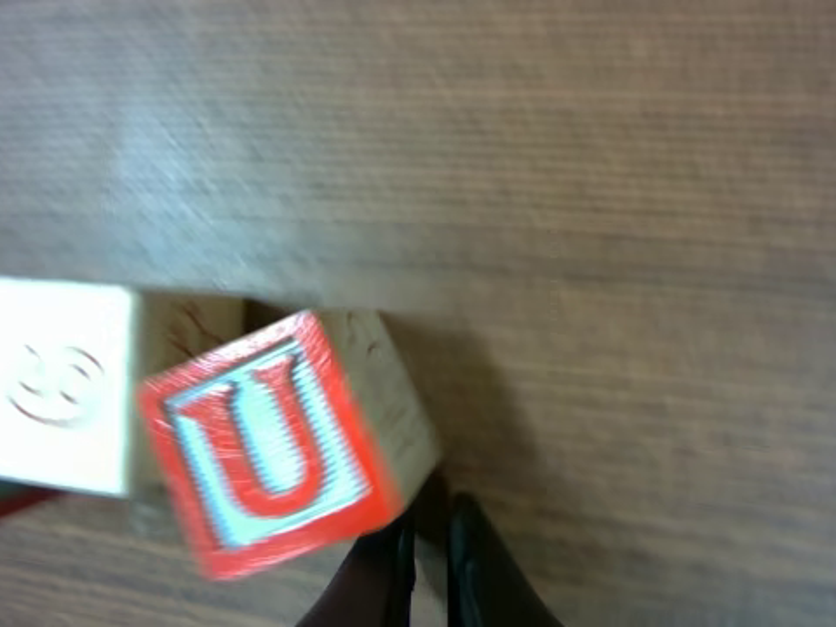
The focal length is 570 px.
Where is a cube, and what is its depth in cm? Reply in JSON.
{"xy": [293, 434], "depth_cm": 7.1}
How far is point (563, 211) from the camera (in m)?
0.097
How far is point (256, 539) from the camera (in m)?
0.072
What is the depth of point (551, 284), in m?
0.098
